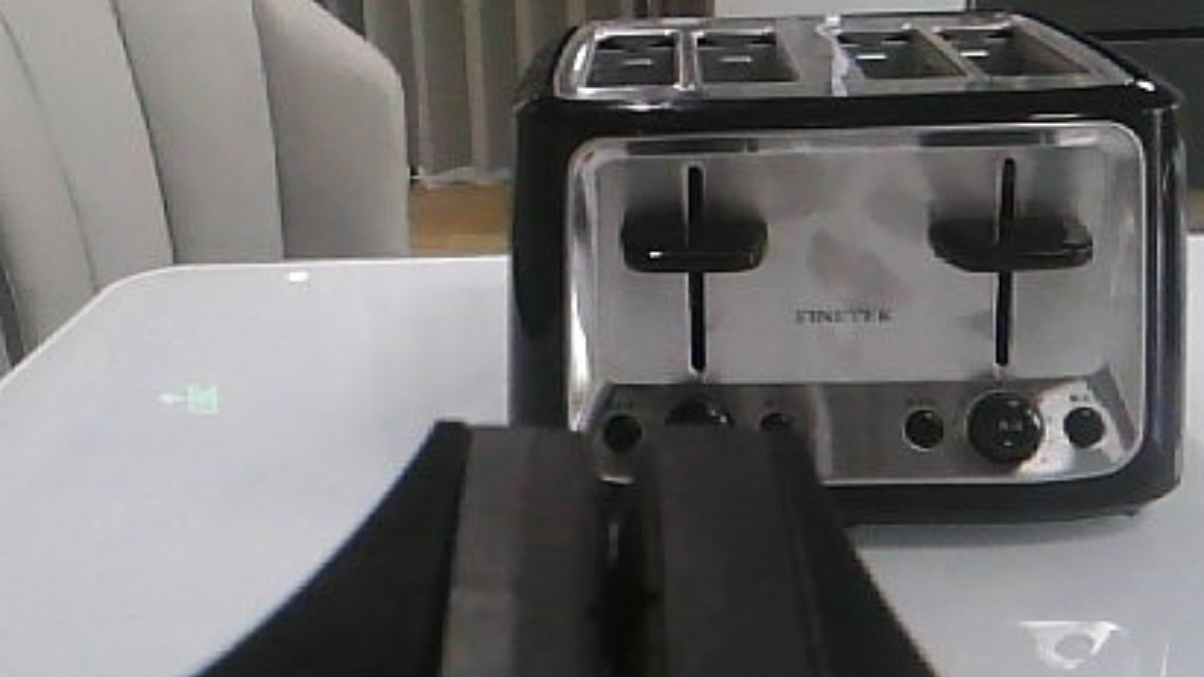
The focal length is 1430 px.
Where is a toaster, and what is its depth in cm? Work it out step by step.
Position in the image: (883, 238)
Endpoints: (514, 266), (1182, 266)
Size in pixels = 1182 − 514 = 668 px
Real size ≈ 24.8 cm
Distance = focal length × real size / size in pixels = 1430 × 24.8 / 668 = 53.1 cm
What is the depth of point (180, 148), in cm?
158.4
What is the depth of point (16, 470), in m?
0.654
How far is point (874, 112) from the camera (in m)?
0.520
